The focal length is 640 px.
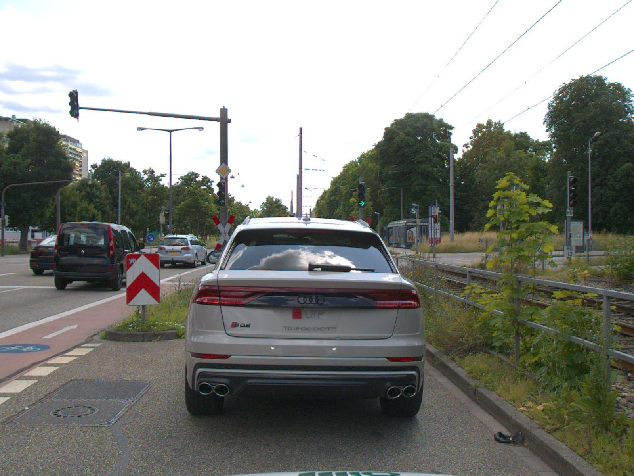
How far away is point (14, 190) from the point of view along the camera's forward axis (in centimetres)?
5758

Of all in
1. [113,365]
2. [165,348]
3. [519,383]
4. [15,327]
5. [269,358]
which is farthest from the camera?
[15,327]

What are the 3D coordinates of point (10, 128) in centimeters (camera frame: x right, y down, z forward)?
(-2943, -1000, 6140)

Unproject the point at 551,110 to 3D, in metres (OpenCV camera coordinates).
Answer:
(27.18, -14.05, 74.14)

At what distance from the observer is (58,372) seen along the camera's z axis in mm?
6952

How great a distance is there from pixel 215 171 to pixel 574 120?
58.6 metres

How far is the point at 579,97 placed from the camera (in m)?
70.8

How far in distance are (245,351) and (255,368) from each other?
153 millimetres

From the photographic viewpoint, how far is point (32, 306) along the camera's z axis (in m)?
13.6

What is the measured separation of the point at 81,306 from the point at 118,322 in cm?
313

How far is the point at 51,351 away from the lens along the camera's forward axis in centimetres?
836

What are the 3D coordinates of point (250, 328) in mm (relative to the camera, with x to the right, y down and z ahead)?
(-479, 622, 4629)

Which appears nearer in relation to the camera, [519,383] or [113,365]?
[519,383]

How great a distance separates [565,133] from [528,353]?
229 ft

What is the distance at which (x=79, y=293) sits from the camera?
16.8 m

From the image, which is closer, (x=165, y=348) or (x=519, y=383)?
(x=519, y=383)

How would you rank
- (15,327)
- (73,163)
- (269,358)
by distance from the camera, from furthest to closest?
(73,163) → (15,327) → (269,358)

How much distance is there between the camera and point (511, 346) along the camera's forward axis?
25.0 feet

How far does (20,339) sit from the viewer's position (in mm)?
9212

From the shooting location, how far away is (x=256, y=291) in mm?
4751

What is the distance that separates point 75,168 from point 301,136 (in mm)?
21715

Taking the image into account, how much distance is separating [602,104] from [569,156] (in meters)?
6.09

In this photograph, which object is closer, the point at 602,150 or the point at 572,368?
the point at 572,368
